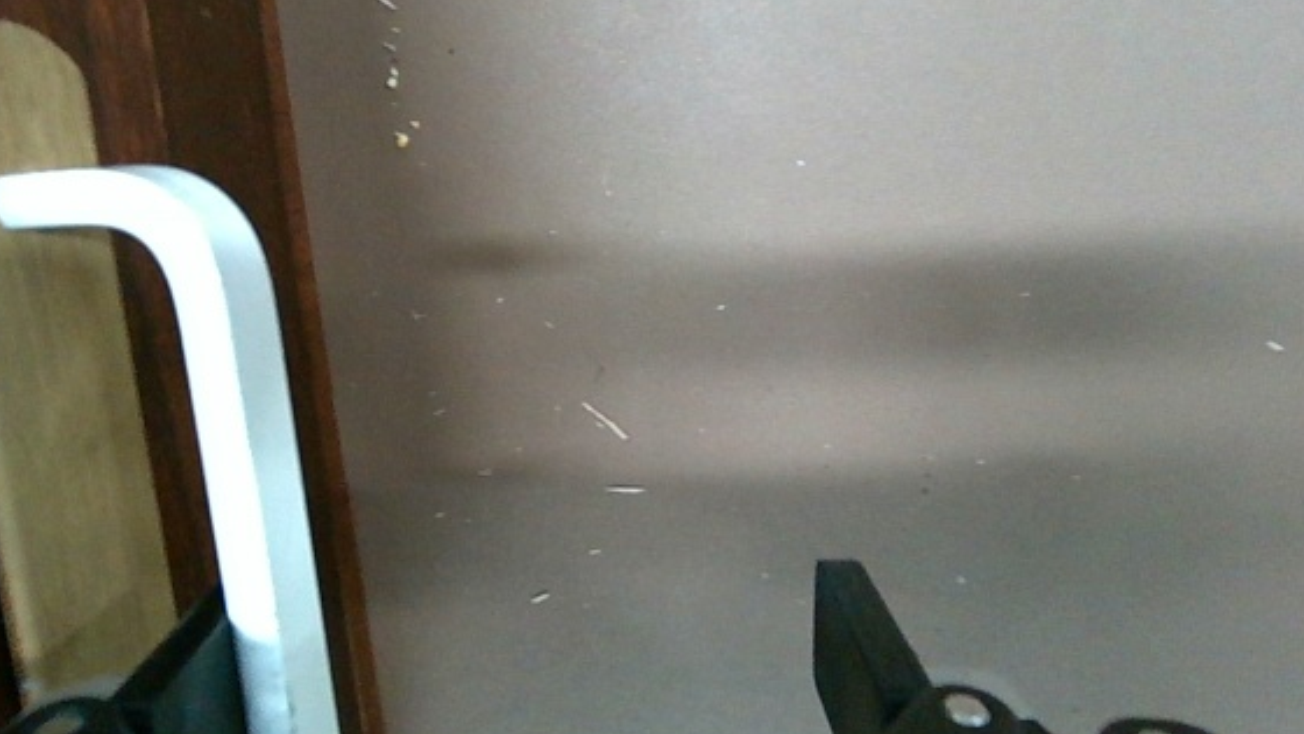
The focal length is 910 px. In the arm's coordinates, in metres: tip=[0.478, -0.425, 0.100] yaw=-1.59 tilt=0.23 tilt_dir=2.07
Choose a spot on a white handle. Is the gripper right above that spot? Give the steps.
White handle: at (189, 224)
Where the gripper would land: (645, 391)
Error right in the picture: about -0.037 m
Error up in the picture: about 0.074 m
Picture right, in the arm's axes = (cos(yaw), sin(yaw)) = (cos(-1.59), sin(-1.59)) = (-0.019, -1.000)
Picture up, in the arm's axes = (-sin(yaw), cos(yaw)) = (1.000, -0.019)
Move = error right * picture right + error up * picture up = -0.037 * (-0.019, -1.000) + 0.074 * (1.000, -0.019) = (0.075, 0.036) m
Target = tip + move = (0.478, -0.425) + (0.075, 0.036) = (0.553, -0.389) m
Length of the move = sqrt(0.075^2 + 0.036^2) = 0.083 m
Lined up (within 0.02 m)? 0.083 >= 0.02, so no
